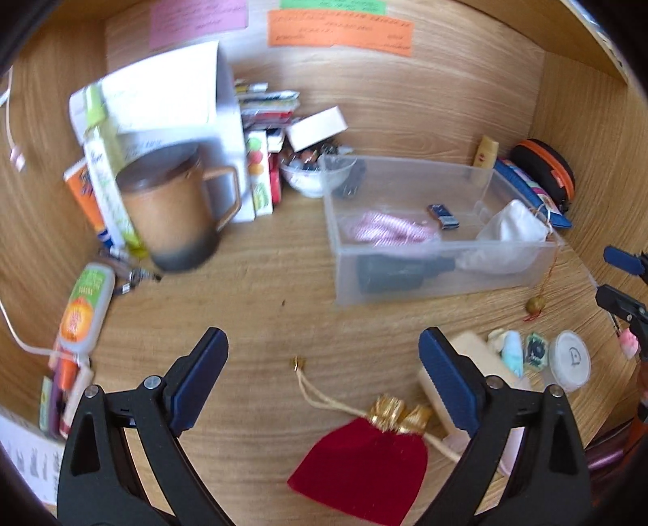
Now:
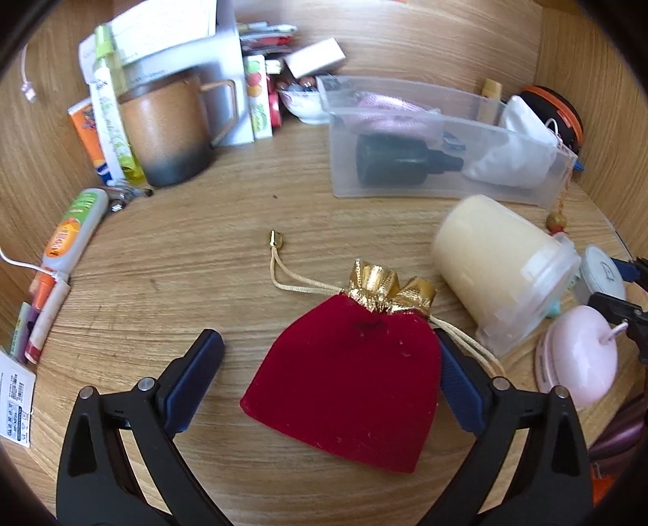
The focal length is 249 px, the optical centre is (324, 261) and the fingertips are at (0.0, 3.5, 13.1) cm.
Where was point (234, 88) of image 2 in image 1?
[236, 174]
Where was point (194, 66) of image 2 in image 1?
[194, 147]
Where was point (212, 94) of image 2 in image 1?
[215, 182]
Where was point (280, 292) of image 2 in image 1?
[300, 403]
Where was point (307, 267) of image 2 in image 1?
[318, 382]
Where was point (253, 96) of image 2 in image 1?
[255, 174]
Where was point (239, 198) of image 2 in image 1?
[250, 301]
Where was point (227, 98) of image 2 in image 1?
[230, 185]
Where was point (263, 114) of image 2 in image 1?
[264, 192]
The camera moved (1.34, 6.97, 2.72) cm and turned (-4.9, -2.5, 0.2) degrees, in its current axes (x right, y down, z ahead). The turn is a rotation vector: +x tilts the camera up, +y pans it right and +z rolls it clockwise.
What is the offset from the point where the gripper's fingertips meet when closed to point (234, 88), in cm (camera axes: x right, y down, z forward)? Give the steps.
Match in image 1: (236, 174)
Lens distortion: too large to triangulate
Estimated depth ≈ 19.1 cm
Right of the camera ≈ -8.9 cm
Down from the camera ≈ -17.1 cm
Offset = (right, down, depth) − fingertips = (-8.9, -17.1, 19.1) − (0.0, 3.5, 13.1) = (-8.9, -20.6, 6.0) cm
Between the fingers? no
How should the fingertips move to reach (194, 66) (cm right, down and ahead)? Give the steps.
Match in image 1: (194, 147)
Lens distortion: too large to triangulate
Estimated depth ≈ 15.6 cm
Right of the camera ≈ -12.3 cm
Down from the camera ≈ -18.5 cm
Offset = (right, down, depth) − fingertips = (-12.3, -18.5, 15.6) − (0.0, 3.5, 13.1) = (-12.3, -22.0, 2.5) cm
Between the fingers? no
